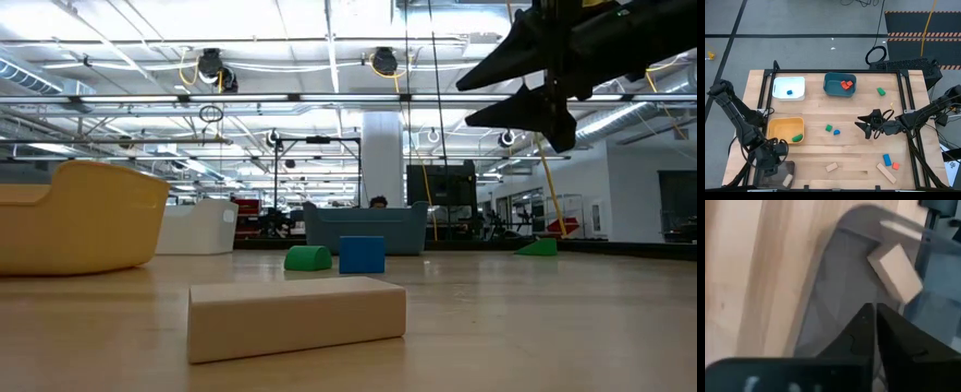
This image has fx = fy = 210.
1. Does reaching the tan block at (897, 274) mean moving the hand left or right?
Right
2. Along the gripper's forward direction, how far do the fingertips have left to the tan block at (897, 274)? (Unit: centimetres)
11.0 cm
